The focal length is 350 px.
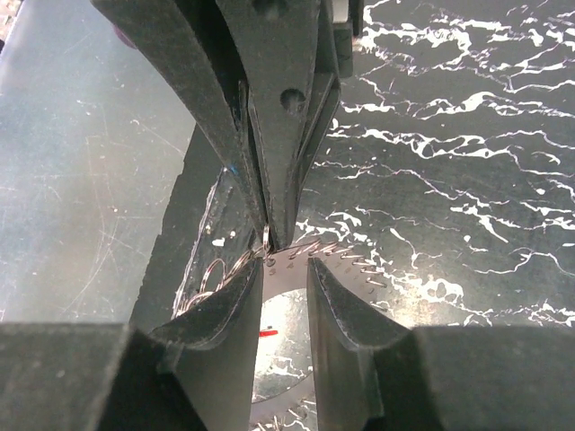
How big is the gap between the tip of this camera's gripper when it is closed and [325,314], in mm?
62

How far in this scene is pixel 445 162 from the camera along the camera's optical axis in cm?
39.1

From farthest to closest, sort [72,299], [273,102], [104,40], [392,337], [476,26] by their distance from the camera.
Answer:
[104,40] → [72,299] → [476,26] → [273,102] → [392,337]

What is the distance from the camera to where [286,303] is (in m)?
0.394

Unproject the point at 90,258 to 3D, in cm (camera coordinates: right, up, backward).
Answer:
(-25.7, -5.1, -45.5)

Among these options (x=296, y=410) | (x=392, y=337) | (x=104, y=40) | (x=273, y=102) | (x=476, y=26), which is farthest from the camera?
(x=104, y=40)

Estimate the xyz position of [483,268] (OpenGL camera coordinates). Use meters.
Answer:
(0.203, -0.052, -0.362)

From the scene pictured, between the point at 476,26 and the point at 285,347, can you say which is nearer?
the point at 285,347

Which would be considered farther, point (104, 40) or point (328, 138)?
point (104, 40)

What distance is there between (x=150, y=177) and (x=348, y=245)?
27.0 centimetres

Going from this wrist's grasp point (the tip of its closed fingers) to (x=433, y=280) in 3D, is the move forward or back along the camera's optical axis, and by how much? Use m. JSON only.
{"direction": "forward", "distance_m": 0.220}

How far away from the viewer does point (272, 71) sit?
99mm

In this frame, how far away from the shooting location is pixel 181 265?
0.428 meters

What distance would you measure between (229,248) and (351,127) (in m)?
0.205

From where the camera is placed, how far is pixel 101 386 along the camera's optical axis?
30 millimetres

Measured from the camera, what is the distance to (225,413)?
0.067m

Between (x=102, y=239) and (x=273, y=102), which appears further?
(x=102, y=239)

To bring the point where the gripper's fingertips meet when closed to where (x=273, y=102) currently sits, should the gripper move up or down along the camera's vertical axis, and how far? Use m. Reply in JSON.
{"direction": "up", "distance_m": 0.056}

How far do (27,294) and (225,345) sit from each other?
1.718ft

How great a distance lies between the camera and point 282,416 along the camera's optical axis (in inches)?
14.61

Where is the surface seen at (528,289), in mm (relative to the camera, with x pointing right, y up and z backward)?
(242, -71, -350)

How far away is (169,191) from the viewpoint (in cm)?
45.2

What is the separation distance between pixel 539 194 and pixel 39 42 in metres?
0.733

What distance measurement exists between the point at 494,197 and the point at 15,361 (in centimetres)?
42.3

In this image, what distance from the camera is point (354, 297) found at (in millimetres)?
99

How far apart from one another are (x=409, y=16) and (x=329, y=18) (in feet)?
1.309

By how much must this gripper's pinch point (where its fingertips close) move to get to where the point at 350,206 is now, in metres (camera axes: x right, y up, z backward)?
(0.073, 0.035, -0.253)
